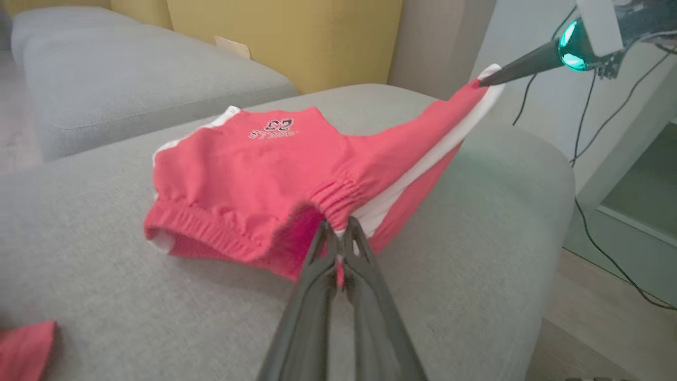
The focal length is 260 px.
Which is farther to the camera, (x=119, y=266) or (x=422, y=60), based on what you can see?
(x=422, y=60)

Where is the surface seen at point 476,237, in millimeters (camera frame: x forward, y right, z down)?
(251, 135, 35)

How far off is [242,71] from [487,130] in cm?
59.3

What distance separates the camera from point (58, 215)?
0.20m

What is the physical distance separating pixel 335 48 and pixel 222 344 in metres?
0.71

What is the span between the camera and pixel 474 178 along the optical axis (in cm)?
32.5

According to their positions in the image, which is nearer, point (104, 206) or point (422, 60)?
point (104, 206)

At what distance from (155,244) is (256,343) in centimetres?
9.5

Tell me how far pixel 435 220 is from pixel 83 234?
29.7 cm

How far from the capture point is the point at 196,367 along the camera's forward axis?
139 millimetres

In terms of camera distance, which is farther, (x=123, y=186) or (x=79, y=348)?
(x=123, y=186)

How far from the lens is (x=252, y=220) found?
0.18 m

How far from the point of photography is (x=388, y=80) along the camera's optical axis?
899 millimetres

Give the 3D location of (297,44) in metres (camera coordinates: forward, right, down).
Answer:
(0.705, -0.113, -0.434)

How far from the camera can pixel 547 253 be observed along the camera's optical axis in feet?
0.88

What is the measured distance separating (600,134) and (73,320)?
1168mm

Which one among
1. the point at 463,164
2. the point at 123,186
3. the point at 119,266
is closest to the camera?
the point at 119,266

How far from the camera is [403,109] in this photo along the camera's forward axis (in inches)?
18.73

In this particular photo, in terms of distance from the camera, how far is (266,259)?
0.519 feet

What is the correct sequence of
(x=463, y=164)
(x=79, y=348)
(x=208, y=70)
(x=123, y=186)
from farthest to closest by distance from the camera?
(x=208, y=70)
(x=463, y=164)
(x=123, y=186)
(x=79, y=348)

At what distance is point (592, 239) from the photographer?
2.349 feet

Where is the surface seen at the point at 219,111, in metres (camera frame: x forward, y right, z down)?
(0.573, -0.266, -0.203)

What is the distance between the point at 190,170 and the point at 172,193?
3.2 cm
